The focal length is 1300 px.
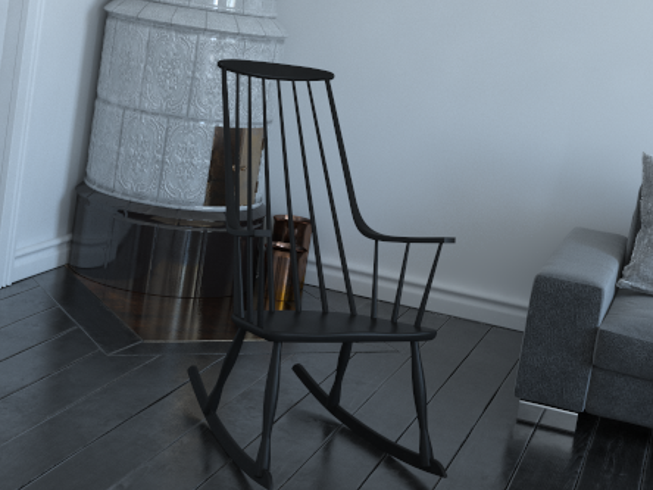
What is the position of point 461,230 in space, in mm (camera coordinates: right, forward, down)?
(548, 5268, -61)

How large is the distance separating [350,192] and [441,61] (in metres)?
1.50

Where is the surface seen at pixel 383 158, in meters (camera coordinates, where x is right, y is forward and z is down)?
(0.23, 5.32, -0.36)

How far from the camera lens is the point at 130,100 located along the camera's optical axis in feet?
16.0

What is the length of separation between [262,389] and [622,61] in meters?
1.98

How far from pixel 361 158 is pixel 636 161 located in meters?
1.12

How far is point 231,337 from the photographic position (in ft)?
15.0

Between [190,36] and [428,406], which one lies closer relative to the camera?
[428,406]

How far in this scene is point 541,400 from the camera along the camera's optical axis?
161 inches

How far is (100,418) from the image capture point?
3.66 metres

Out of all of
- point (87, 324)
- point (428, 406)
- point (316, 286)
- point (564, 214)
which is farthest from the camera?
point (316, 286)

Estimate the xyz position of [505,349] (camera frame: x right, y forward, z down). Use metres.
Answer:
(0.68, 4.95, 0.39)

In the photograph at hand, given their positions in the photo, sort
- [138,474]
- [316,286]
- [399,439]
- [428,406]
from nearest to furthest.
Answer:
[138,474] → [399,439] → [428,406] → [316,286]

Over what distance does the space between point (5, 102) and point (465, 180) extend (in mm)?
1827

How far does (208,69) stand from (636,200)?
174 centimetres

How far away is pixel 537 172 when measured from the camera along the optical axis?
5134mm

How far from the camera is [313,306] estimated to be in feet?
16.9

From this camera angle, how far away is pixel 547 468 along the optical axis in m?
3.77

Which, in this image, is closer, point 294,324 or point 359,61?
point 294,324

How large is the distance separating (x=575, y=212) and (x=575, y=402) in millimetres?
1244

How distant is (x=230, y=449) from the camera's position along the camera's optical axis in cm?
352

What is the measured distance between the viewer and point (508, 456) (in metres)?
3.82

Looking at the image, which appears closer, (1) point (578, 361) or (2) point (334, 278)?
(1) point (578, 361)
